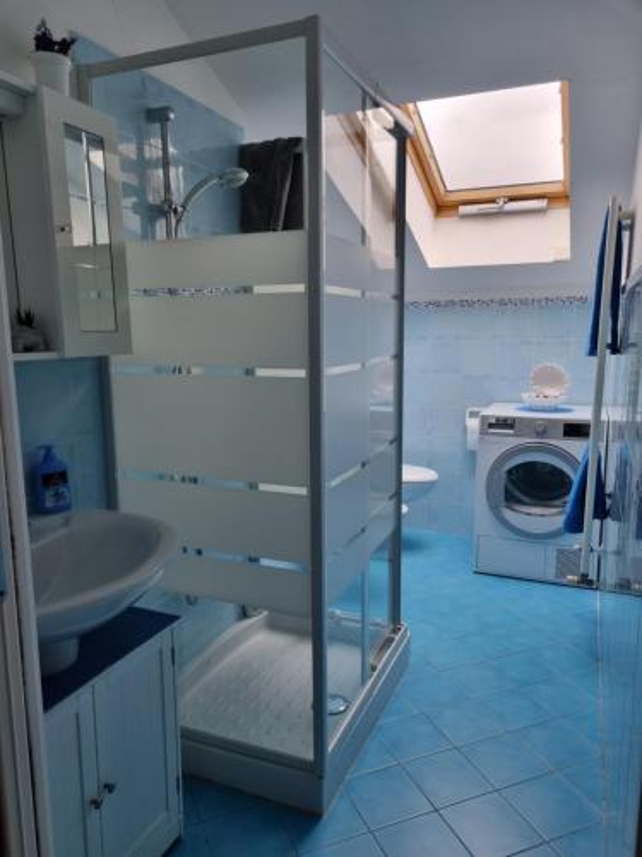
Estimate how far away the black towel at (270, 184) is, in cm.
199.0
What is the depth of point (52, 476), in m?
1.629
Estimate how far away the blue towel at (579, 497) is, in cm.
252.9
